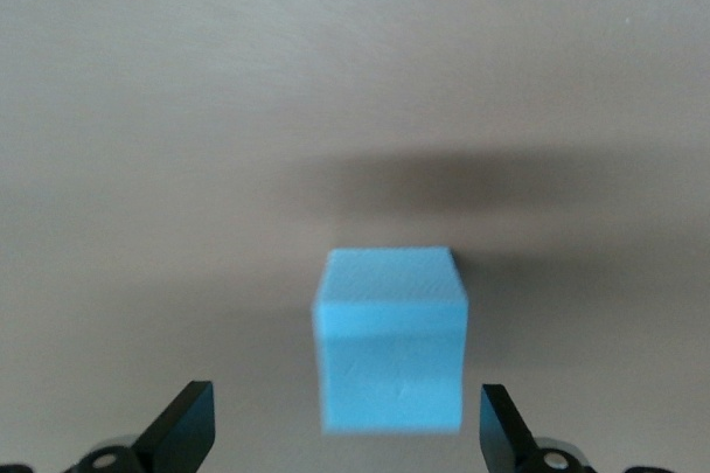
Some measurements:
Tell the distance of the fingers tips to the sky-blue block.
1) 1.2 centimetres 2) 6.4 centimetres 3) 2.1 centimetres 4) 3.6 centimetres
4) 3.6 centimetres
